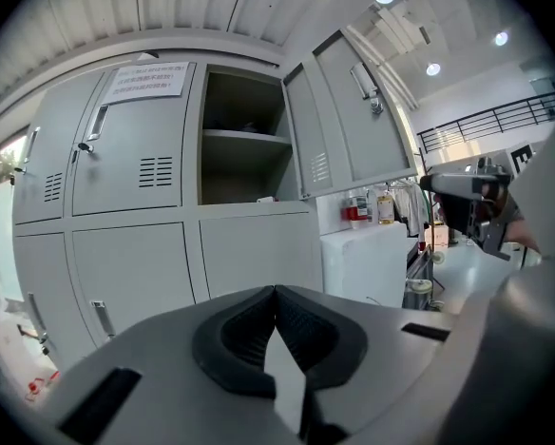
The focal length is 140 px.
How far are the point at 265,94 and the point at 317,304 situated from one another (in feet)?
2.011

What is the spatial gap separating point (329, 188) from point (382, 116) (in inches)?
6.90

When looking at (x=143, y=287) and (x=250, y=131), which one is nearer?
(x=143, y=287)

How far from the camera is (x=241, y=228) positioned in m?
0.291

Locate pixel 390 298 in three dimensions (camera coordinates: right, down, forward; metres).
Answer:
(0.477, 0.320, 0.485)

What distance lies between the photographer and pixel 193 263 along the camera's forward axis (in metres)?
0.246

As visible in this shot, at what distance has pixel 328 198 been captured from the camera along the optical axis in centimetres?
51.1

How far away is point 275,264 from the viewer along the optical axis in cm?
32.1

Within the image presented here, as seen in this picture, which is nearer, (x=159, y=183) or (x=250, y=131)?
(x=159, y=183)

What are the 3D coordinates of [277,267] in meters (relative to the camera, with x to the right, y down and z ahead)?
(-0.001, 0.104, 0.322)

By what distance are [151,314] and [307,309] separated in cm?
32.6

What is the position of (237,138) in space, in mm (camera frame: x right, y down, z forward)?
(-111, -234, 355)

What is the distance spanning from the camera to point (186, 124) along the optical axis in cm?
24.1

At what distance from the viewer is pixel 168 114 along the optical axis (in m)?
0.221

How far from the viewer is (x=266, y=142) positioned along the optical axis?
0.396 metres

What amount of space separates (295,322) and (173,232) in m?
0.261

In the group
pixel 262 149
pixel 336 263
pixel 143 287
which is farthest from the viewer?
pixel 262 149

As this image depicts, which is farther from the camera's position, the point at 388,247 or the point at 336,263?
the point at 388,247

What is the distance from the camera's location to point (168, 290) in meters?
0.221

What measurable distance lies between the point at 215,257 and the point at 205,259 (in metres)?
0.019

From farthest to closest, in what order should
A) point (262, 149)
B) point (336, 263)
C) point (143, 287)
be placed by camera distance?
point (262, 149)
point (336, 263)
point (143, 287)

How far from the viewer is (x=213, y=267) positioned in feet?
0.859

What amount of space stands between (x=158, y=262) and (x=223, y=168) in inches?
17.46
